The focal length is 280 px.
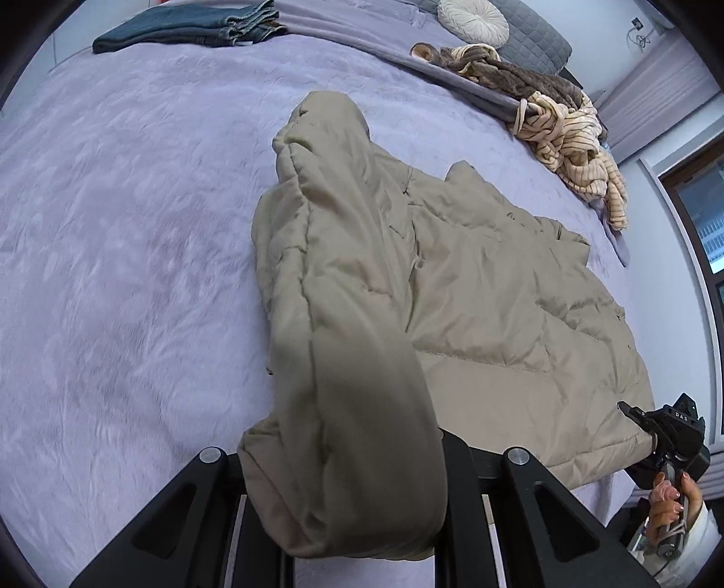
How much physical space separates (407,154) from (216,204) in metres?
0.231

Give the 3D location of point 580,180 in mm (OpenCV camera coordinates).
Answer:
(593, -351, 535)

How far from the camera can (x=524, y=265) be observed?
0.236 metres

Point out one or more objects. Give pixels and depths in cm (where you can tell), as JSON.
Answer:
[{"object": "lilac bed cover", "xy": [113, 225]}, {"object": "round cushion", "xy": [473, 20]}, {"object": "large beige padded coat", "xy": [497, 294], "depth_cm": 20.9}, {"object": "striped cream garment", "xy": [575, 135], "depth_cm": 46.1}]

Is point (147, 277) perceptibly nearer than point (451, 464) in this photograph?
No

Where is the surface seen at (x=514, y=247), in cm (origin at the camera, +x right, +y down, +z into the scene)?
(14.5, -6.0, 23.9)

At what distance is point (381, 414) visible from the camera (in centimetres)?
6.1

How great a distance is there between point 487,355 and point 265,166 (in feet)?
0.804

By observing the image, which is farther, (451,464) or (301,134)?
(301,134)

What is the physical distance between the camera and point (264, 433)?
7.3 centimetres

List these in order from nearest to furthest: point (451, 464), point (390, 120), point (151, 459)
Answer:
point (451, 464)
point (151, 459)
point (390, 120)

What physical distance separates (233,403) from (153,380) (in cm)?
5.7

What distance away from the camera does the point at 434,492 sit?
5.3 cm

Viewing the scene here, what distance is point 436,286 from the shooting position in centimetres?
19.1

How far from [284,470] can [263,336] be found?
5.09 inches

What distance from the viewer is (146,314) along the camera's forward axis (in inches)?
5.81

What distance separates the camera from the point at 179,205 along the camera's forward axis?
179 mm

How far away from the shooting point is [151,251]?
0.530ft
